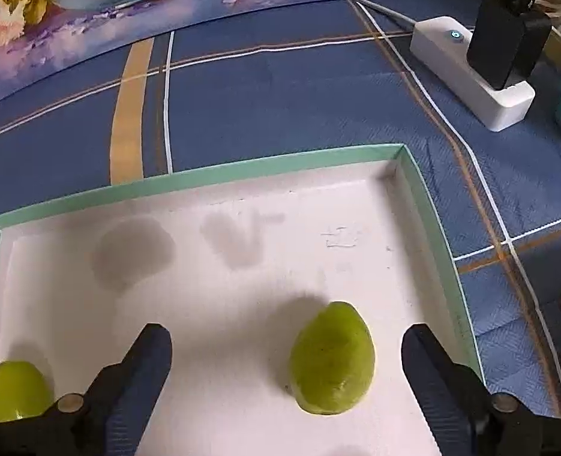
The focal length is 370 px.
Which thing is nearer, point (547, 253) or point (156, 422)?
point (156, 422)

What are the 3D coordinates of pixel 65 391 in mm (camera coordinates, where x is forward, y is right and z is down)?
(177, -129, 97)

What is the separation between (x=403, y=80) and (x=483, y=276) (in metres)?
0.17

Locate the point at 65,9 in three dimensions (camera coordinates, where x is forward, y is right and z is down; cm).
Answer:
(28.3, -22.2, -22.6)

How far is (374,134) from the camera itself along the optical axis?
244mm

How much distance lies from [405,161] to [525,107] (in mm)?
136

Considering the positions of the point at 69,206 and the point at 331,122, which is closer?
the point at 69,206

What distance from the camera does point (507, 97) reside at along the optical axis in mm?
224

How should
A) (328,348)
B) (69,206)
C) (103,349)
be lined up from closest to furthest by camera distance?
(328,348), (103,349), (69,206)

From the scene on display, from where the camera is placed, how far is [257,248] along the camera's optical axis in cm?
21.2

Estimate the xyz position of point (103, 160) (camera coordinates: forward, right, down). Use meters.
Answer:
(0.250, -0.132, -0.051)

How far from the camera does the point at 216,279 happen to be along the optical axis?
204 millimetres

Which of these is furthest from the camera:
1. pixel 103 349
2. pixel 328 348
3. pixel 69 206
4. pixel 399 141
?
pixel 399 141

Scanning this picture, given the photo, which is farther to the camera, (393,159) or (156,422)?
(393,159)

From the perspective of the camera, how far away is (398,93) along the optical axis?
0.26 meters

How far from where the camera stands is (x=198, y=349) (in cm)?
18.6

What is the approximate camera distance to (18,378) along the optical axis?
0.493ft

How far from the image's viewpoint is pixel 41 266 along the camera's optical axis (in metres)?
0.22

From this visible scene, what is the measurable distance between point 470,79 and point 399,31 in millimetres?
106

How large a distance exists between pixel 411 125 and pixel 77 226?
0.25 meters

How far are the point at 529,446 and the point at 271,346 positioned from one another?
145 millimetres

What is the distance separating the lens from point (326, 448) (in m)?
0.16

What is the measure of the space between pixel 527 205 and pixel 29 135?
16.46 inches
